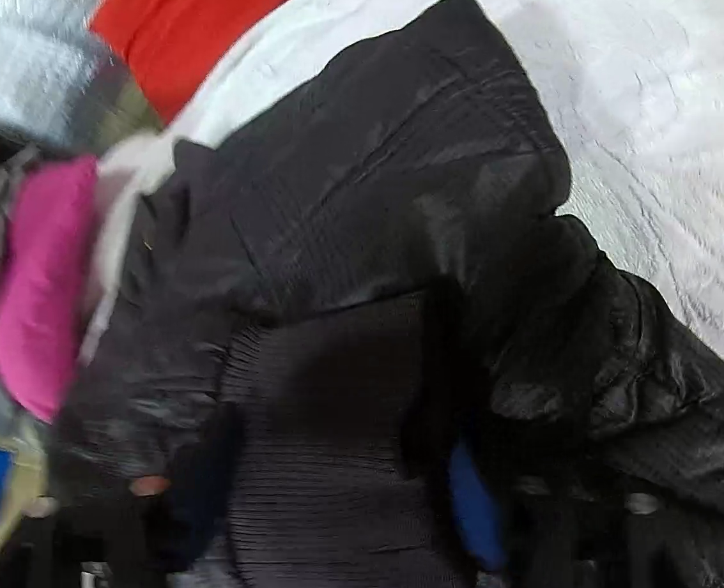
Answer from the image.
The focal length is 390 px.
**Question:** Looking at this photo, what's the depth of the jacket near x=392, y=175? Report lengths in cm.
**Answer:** 13.8

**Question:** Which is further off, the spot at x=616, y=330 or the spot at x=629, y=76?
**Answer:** spot at x=629, y=76

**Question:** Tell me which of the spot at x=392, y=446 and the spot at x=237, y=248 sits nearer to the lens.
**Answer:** spot at x=392, y=446

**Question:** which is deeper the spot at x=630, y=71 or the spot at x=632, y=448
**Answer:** spot at x=630, y=71

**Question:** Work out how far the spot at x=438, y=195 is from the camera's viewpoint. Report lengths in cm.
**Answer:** 12.3

